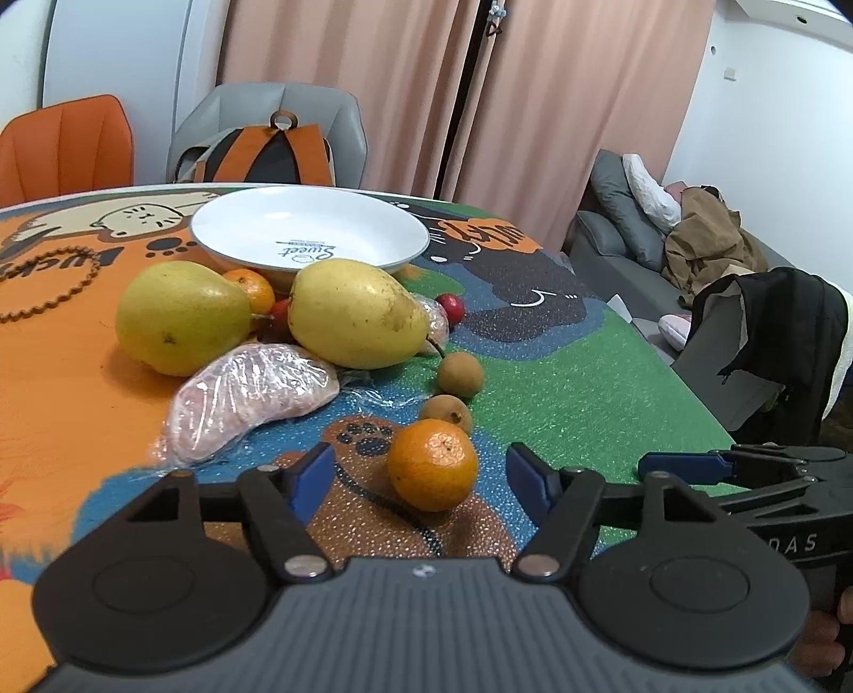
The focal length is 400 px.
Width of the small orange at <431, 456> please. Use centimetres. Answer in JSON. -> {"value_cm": 3.7}
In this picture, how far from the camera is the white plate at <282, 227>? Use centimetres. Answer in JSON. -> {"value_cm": 36.1}
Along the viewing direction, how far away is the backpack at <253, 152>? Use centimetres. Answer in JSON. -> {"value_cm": 69.5}
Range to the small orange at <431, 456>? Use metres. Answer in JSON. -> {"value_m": 0.156}
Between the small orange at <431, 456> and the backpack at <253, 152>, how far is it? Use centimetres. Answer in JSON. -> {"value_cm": 79.3}
